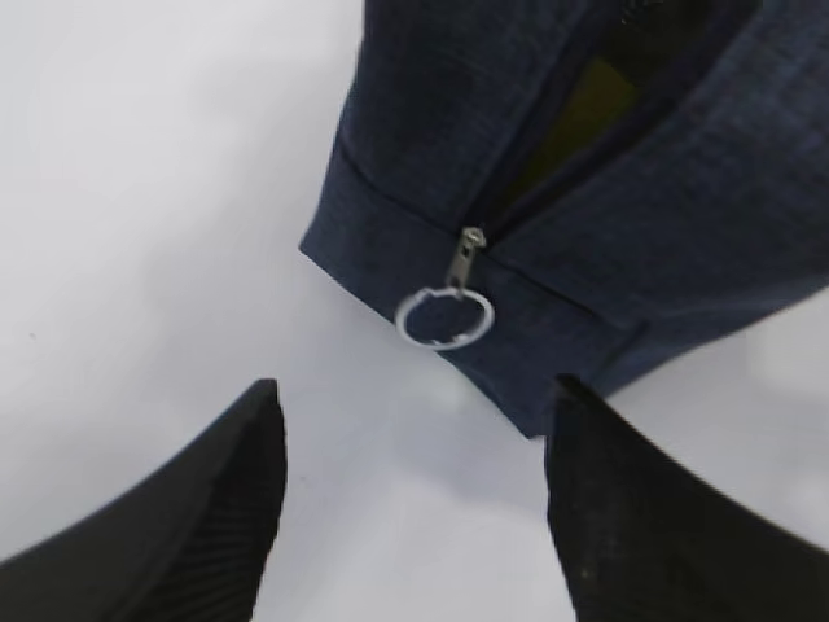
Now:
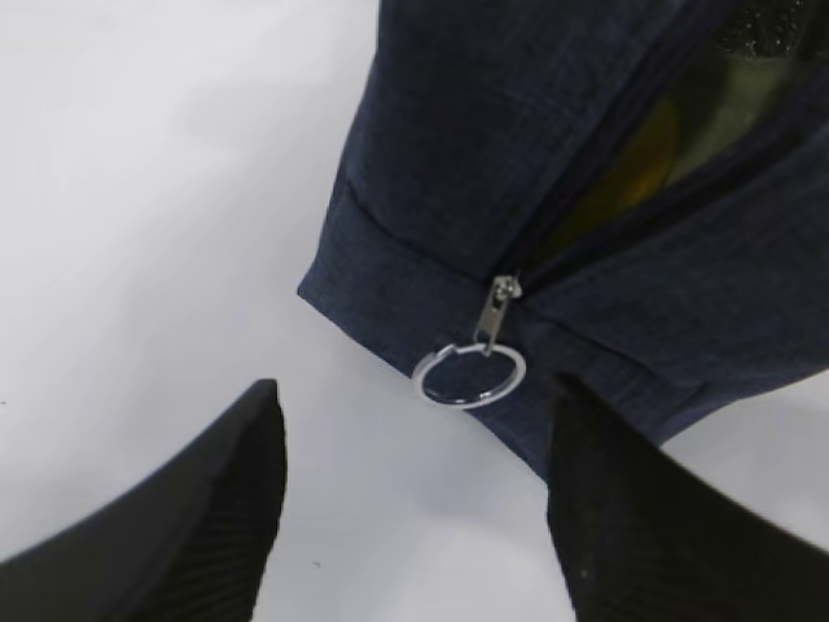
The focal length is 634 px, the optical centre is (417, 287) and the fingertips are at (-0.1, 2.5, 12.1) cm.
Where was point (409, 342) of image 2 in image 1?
[394, 289]
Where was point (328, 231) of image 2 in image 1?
[325, 189]
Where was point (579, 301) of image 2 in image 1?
[531, 250]
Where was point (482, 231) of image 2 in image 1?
[452, 187]
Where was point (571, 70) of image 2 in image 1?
[519, 48]
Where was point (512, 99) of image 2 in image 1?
[471, 69]
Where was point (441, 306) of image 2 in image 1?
[419, 255]
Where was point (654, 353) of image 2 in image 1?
[595, 296]
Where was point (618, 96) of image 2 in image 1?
[551, 71]
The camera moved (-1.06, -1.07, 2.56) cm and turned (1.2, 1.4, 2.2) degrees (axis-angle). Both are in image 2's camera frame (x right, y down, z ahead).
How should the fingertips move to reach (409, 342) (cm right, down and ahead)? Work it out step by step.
Same point in image 1: (394, 289)
Lens distortion: small
With the camera's turn undone = (394, 289) rotated by (-1.2, -1.4, -2.2) degrees = (379, 303)
Parallax in y = 303 − 342 = -39 px
Pixels from centre = 303 − 287 = 16 px
Depth = (focal length × move down − pixels from centre × move ahead) / parallax = (634 × (-1.07) − 16 × 2.56) / (-39) = (-678.38 − 40.96) / (-39) = -719.34 / (-39) = 18.4 cm
Right of the camera = (x − centre x) × depth / focal length = (409 − 417) × 18.4 / 634 = -0.2 cm
Down from the camera = (y − centre y) × depth / focal length = (342 − 287) × 18.4 / 634 = 1.6 cm
From the fingertips = (right, down, depth) − fingertips = (-0.2, 1.6, 18.4) − (-0.1, 2.5, 12.1) = (-0.1, -0.9, 6.3) cm
Between the fingers? no
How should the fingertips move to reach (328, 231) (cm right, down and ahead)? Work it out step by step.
Same point in image 1: (325, 189)
Lens distortion: small
With the camera's turn undone = (325, 189) rotated by (-1.2, -1.4, -2.2) degrees = (306, 206)
Parallax in y = 206 − 231 = -25 px
Pixels from centre = 206 − 287 = -81 px
Depth = (focal length × move down − pixels from centre × move ahead) / parallax = (634 × (-1.07) − (-81) × 2.56) / (-25) = (-678.38 − (-207.36)) / (-25) = -471.02 / (-25) = 18.8 cm
Right of the camera = (x − centre x) × depth / focal length = (328 − 417) × 18.8 / 634 = -2.6 cm
Down from the camera = (y − centre y) × depth / focal length = (231 − 287) × 18.8 / 634 = -1.7 cm
From the fingertips = (right, down, depth) − fingertips = (-2.6, -1.7, 18.8) − (-0.1, 2.5, 12.1) = (-2.5, -4.2, 6.7) cm
Between the fingers? no
